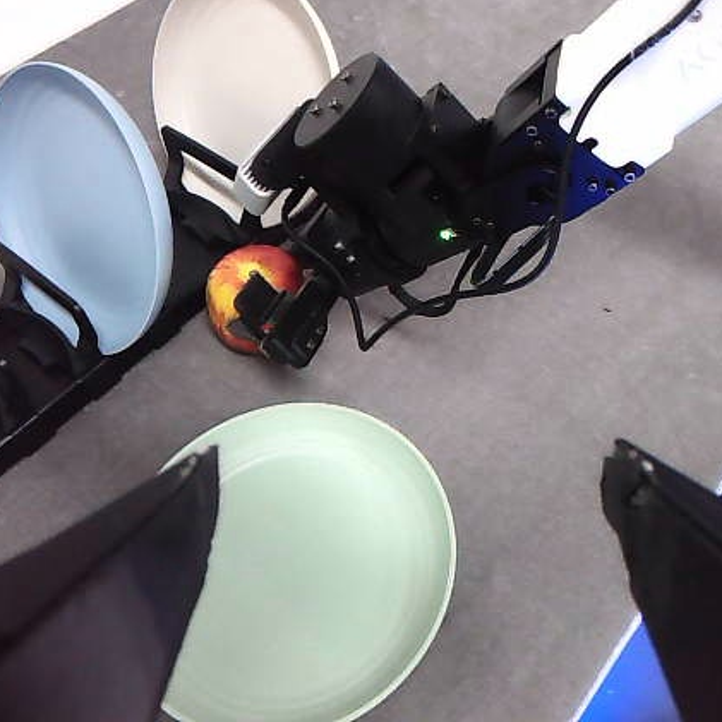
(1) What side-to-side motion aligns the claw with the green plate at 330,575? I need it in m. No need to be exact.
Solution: 0.05 m to the left.
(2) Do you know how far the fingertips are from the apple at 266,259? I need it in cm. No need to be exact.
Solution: 44 cm.
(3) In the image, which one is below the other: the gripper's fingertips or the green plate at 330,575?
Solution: The green plate at 330,575.
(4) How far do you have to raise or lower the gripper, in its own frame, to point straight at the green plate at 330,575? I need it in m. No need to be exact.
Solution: 0.24 m down.
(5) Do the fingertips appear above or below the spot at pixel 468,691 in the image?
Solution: Above.
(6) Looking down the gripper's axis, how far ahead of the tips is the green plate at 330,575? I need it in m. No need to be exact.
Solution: 0.27 m.
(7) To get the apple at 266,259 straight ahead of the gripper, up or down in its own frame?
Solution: Down.
